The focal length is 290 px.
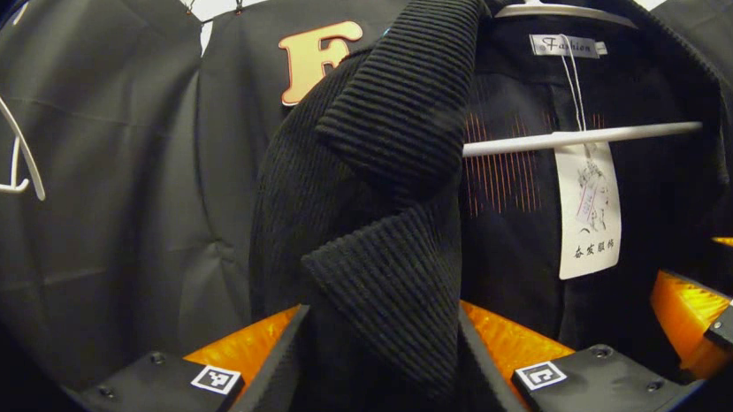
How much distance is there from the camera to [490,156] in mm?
132

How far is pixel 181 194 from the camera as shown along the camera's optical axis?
734 millimetres

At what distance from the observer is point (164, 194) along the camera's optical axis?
2.221ft

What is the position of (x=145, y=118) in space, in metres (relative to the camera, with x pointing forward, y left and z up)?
(0.586, 0.636, 0.259)

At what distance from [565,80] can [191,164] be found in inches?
37.40

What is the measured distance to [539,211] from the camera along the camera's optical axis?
12.9cm

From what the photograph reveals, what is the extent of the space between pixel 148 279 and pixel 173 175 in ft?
1.180

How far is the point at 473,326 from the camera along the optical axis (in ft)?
0.350

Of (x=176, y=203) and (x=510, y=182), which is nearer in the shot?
(x=510, y=182)

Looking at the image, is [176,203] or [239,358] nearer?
[239,358]

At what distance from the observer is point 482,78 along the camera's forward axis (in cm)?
13.1

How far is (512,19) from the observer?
0.375 ft

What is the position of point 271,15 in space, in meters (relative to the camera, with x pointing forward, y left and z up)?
(0.810, 0.384, 0.816)

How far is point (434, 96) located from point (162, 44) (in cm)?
103.4

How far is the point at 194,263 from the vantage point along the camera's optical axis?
2.455 ft

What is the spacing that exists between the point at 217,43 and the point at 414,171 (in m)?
1.198

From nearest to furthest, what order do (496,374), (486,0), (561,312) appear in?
(496,374) → (486,0) → (561,312)
